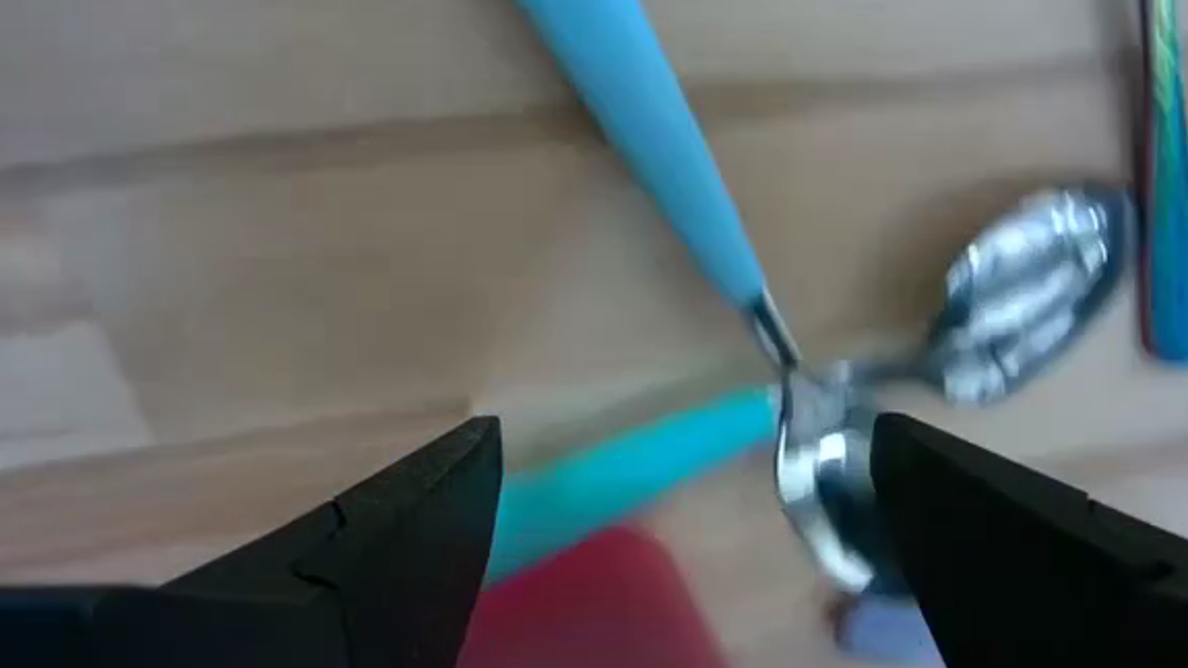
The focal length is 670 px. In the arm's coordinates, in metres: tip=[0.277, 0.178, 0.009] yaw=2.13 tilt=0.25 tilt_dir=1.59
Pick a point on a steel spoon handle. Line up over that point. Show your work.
Steel spoon handle: at (1184, 298)
Spot straight below the gripper: (655, 372)
Error right in the picture ≈ 0.118 m
Error up in the picture ≈ 0.005 m
Picture right, in the arm's axes = (cos(yaw), sin(yaw)) = (cos(2.13), sin(2.13)) = (-0.531, 0.848)
Picture up, in the arm's axes = (-sin(yaw), cos(yaw)) = (-0.848, -0.531)
Move = error right × picture right + error up × picture up = 0.118 × (-0.531, 0.848) + 0.005 × (-0.848, -0.531) = (-0.067, 0.097) m
Target = tip + move = (0.277, 0.178) + (-0.067, 0.097) = (0.210, 0.275) m
Distance to move = √((-0.067)² + 0.097²) = 0.118 m
Lined up already (within 0.02 m)? 0.118 ≥ 0.02, so no
